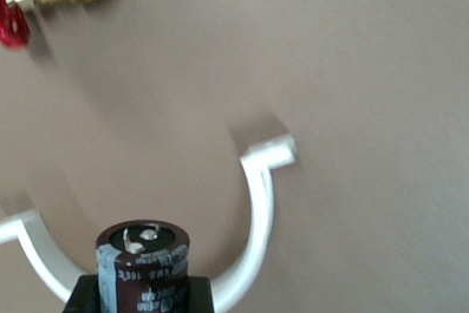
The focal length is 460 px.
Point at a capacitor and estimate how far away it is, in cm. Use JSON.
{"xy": [144, 312], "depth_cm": 13.8}
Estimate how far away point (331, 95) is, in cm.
24.0
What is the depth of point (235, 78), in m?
0.25
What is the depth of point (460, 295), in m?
0.25
